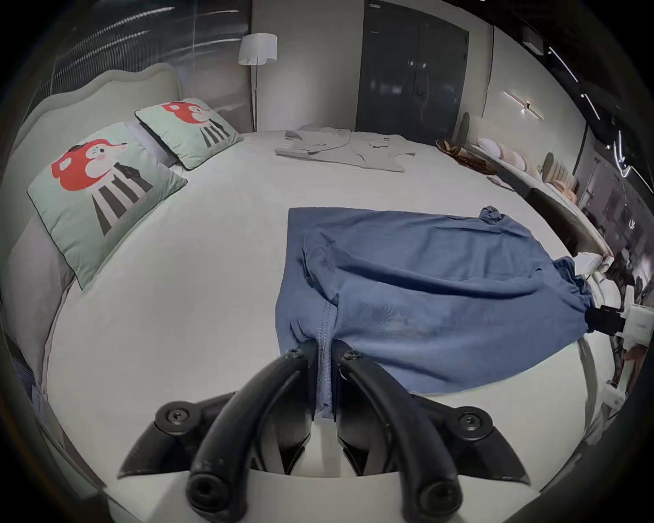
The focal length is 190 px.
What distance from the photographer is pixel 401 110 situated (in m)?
1.940

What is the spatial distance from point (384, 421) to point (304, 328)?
139 millimetres

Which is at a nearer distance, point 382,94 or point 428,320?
point 428,320

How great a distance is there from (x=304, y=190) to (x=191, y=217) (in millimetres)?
247

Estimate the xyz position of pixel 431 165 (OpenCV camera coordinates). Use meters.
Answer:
(0.398, -0.367, 0.613)

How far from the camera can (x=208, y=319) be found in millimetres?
192

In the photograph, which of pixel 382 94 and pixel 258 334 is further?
pixel 382 94

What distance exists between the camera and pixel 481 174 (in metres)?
0.688

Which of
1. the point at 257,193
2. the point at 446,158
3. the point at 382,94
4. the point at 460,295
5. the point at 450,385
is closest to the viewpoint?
the point at 450,385

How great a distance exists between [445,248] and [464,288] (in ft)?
0.268

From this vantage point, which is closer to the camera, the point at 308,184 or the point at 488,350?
the point at 488,350

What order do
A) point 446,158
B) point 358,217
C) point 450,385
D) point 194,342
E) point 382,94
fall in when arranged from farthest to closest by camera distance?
point 382,94, point 446,158, point 358,217, point 194,342, point 450,385

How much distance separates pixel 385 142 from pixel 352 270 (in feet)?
2.634

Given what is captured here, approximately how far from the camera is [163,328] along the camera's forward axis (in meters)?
0.175

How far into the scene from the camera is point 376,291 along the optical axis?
20.7cm

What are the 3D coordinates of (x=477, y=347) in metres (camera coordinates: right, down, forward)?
(0.170, 0.098, 0.161)

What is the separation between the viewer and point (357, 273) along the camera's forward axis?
23.0 cm

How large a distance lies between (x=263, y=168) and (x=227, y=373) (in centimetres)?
51.2

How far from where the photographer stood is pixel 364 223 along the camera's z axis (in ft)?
0.991

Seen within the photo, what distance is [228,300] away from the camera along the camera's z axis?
0.695ft

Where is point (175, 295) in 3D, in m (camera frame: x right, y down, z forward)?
(-0.207, 0.046, 0.209)

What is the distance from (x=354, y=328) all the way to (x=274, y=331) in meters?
0.083

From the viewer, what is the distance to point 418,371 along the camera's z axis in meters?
0.155
